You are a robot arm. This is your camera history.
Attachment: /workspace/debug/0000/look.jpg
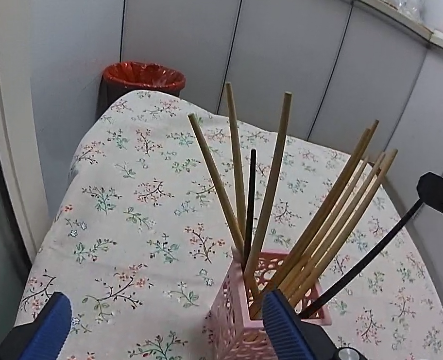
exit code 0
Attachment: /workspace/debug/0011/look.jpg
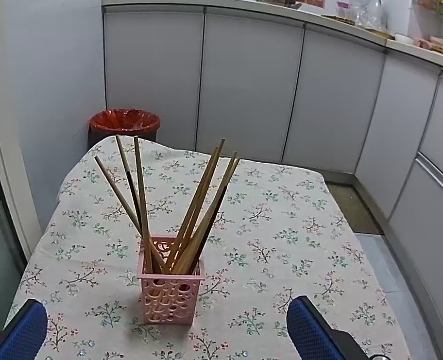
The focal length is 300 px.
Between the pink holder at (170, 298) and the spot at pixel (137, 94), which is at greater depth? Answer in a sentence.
Of the pink holder at (170, 298) and the spot at pixel (137, 94), the more remote from the camera is the spot at pixel (137, 94).
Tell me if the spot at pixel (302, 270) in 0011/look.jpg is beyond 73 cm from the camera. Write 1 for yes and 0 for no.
0
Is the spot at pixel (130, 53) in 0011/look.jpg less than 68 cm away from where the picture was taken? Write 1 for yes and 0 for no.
0
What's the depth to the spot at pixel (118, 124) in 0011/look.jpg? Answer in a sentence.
The camera is separated from the spot at pixel (118, 124) in 0011/look.jpg by 111.8 cm.
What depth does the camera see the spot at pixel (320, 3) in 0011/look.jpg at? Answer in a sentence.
Looking through the camera, the spot at pixel (320, 3) in 0011/look.jpg is about 148.7 cm away.
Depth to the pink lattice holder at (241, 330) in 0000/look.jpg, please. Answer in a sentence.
Seen from the camera, the pink lattice holder at (241, 330) in 0000/look.jpg lies at a depth of 19.7 cm.
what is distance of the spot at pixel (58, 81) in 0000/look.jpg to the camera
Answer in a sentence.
The camera depth at the spot at pixel (58, 81) in 0000/look.jpg is 55.3 cm.
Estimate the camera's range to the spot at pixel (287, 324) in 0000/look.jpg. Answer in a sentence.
The camera depth at the spot at pixel (287, 324) in 0000/look.jpg is 8.9 cm.
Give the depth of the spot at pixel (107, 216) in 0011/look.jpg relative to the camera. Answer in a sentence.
The range from the camera to the spot at pixel (107, 216) in 0011/look.jpg is 52.9 cm.
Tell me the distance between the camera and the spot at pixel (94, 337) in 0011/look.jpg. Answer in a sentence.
The depth of the spot at pixel (94, 337) in 0011/look.jpg is 32.1 cm.
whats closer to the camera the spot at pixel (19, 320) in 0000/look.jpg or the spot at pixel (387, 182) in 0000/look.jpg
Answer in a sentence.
Looking at the spot at pixel (19, 320) in 0000/look.jpg and the spot at pixel (387, 182) in 0000/look.jpg, the camera sits closer to the spot at pixel (19, 320) in 0000/look.jpg.
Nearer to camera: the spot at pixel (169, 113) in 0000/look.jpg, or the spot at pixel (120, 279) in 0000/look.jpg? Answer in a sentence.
In the comparison between the spot at pixel (169, 113) in 0000/look.jpg and the spot at pixel (120, 279) in 0000/look.jpg, the closer to the camera is the spot at pixel (120, 279) in 0000/look.jpg.
